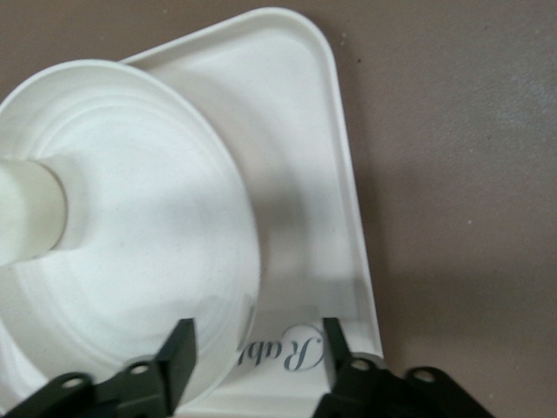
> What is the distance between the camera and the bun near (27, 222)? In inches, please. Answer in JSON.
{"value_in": 7.6}
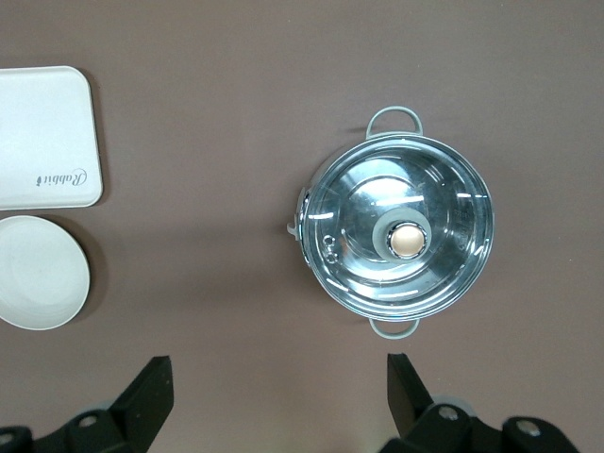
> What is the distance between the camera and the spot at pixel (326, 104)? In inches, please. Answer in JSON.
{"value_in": 22.3}
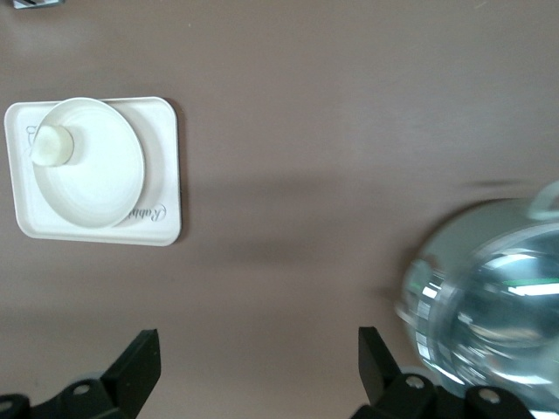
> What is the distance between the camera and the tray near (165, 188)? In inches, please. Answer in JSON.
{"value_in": 19.9}
